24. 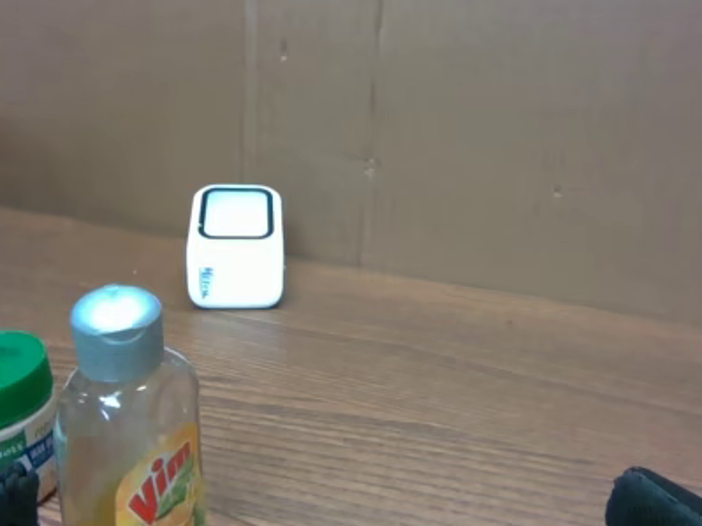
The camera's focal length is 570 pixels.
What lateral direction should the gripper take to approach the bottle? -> left
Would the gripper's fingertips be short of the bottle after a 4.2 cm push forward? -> yes
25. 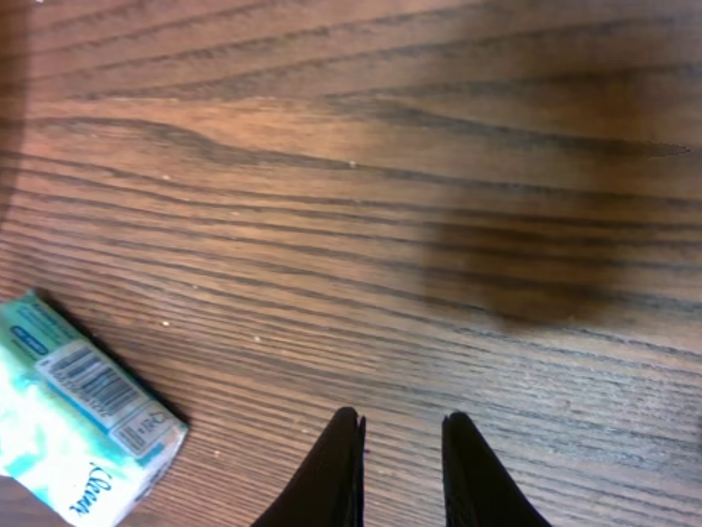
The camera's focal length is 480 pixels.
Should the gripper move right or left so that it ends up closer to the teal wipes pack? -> left
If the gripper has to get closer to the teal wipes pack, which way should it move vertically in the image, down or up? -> down
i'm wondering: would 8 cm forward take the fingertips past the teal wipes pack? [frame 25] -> yes
